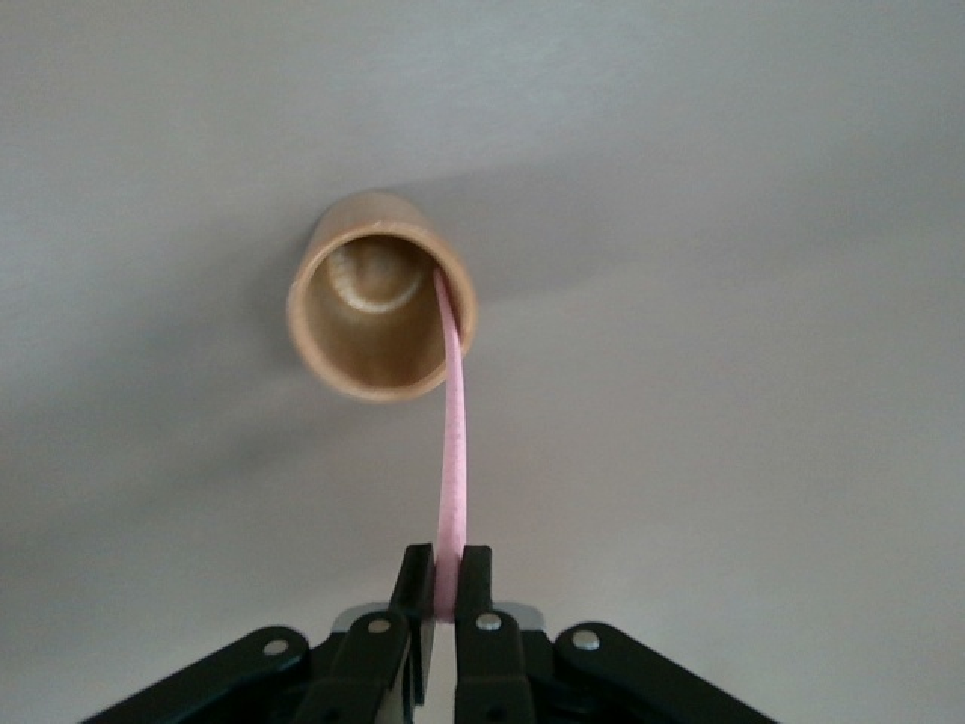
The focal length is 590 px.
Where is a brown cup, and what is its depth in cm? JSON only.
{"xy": [364, 308], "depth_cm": 35.3}
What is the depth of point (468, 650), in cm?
10.8
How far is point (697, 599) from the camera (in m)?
0.50
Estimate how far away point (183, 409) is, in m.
0.39
